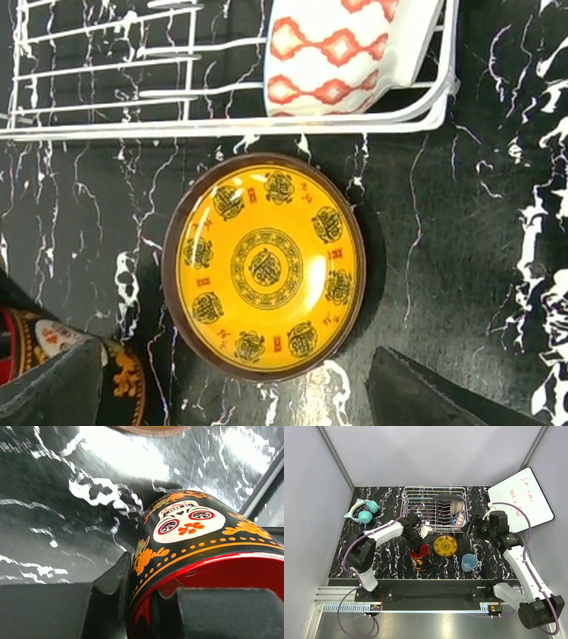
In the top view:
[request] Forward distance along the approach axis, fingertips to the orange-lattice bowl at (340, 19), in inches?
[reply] About 5.2 inches.
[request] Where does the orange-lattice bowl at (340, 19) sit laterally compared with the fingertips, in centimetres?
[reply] Right by 4.3 centimetres.
